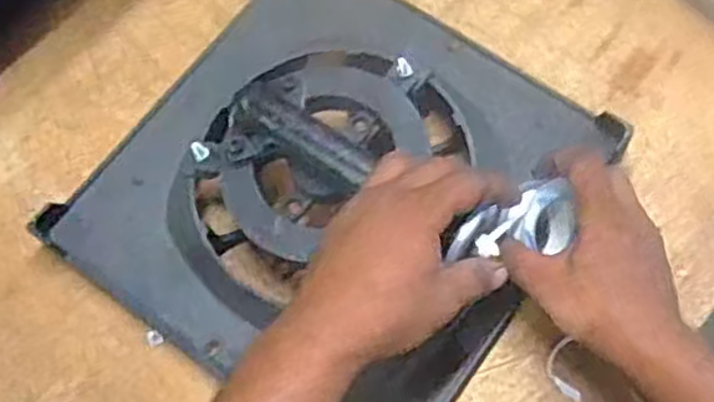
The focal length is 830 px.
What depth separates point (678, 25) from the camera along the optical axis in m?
0.62

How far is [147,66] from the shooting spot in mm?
661

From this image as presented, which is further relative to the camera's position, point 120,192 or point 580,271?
point 120,192

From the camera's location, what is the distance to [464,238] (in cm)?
47.3

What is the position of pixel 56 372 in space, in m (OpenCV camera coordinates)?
(-0.200, 0.117, 0.589)

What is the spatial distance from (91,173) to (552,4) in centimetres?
36.8

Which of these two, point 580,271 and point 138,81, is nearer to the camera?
point 580,271

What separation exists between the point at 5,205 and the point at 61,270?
0.221 feet

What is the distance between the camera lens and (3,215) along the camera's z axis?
630 millimetres

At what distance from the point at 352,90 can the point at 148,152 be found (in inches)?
6.41

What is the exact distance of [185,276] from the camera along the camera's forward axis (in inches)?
23.02

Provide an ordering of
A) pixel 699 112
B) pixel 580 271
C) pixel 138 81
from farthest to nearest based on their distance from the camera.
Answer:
pixel 138 81 > pixel 699 112 > pixel 580 271

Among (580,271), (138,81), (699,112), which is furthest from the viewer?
(138,81)

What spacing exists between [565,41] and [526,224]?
0.19 metres

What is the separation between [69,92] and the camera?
665mm

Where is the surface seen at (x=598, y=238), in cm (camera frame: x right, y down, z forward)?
(14.2, 2.2, 47.2)

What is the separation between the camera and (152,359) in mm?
582

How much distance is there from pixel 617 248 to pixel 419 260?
0.417 feet

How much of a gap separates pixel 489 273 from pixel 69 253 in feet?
0.99

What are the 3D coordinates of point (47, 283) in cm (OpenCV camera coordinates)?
(-21.3, 5.8, 61.1)

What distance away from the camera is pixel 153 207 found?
60.1 cm

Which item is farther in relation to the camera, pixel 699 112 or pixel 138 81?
pixel 138 81

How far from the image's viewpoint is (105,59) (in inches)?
26.35
